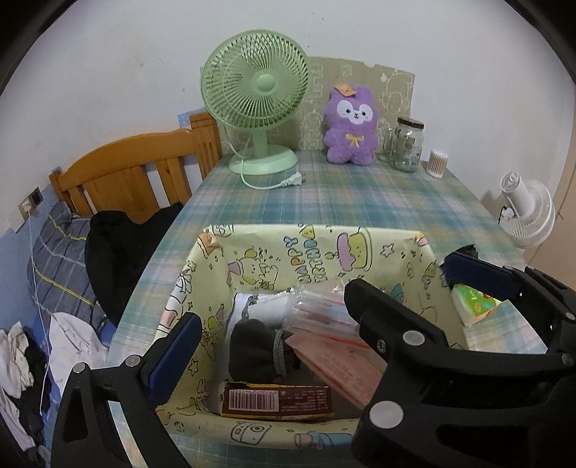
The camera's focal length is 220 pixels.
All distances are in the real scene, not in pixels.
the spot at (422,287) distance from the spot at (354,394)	9.8 cm.
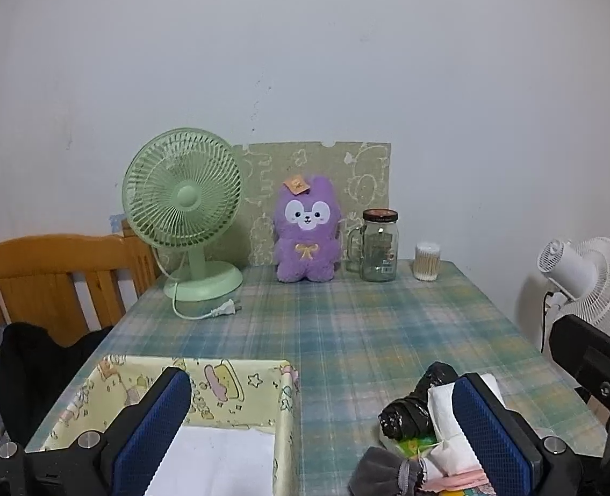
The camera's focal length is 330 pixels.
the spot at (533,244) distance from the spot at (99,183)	116.0 cm.
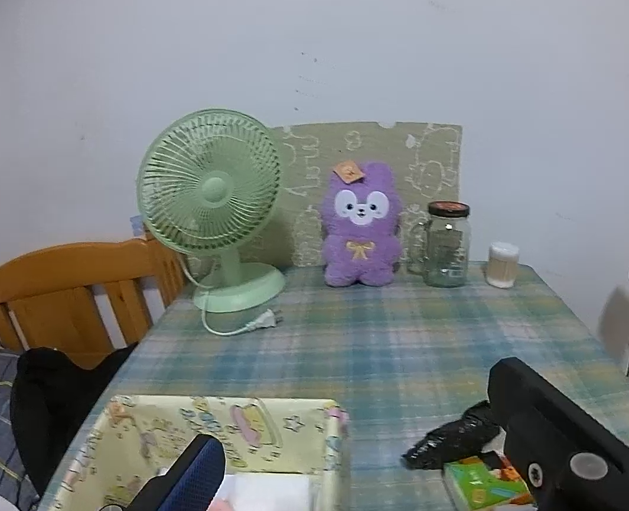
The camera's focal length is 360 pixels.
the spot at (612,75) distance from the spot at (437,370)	73.3 cm.
